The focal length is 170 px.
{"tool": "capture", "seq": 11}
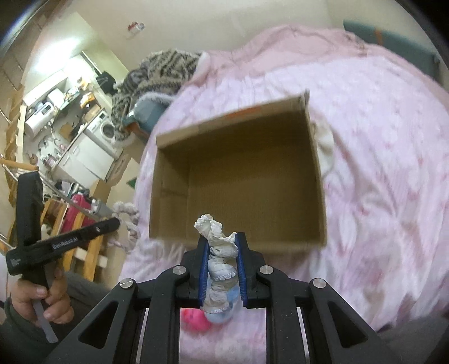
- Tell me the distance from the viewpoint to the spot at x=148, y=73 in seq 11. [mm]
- roughly 770 millimeters
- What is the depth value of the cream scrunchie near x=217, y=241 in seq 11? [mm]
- roughly 106 millimeters
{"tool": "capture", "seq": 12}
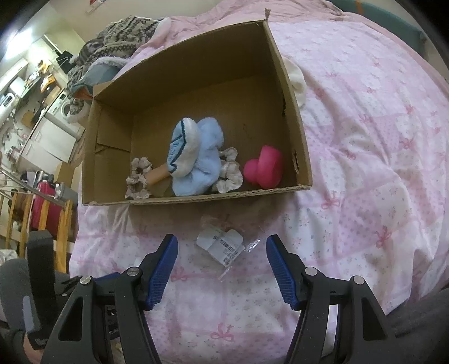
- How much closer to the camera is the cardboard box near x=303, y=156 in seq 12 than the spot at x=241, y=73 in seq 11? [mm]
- 715 millimeters
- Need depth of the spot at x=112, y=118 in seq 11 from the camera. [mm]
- roughly 879 millimeters
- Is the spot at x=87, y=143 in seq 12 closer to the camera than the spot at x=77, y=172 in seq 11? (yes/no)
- yes
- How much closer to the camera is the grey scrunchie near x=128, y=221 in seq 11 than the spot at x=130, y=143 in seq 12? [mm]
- 64 millimeters
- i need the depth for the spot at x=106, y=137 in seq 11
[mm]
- roughly 2315 millimeters
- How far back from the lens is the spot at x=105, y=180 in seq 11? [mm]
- roughly 2259 millimeters
